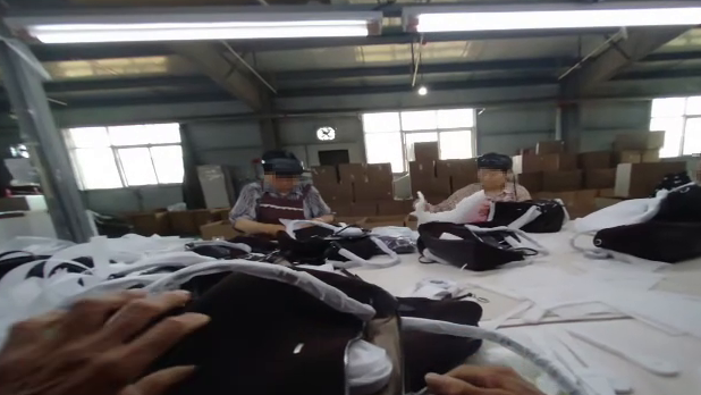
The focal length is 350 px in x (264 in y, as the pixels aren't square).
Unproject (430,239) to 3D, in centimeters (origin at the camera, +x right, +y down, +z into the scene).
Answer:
(25.4, 17.1, 106.8)

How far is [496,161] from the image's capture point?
179.6 cm

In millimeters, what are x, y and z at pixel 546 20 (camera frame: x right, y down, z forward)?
(692, -808, 1283)

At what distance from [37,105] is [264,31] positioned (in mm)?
830

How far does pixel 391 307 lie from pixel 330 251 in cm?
70.5

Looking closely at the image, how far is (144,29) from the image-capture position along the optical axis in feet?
4.62

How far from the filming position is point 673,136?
6602mm

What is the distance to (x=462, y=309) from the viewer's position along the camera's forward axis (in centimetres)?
51.6

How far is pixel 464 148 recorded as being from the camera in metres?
6.01

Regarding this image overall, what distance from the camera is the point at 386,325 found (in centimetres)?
41.6

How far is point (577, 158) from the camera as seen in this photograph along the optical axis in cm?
641.5

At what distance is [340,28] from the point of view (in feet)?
4.46

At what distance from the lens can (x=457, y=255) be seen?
98.1cm

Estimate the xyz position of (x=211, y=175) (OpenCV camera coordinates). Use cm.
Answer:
(-265.4, -51.7, 750.1)
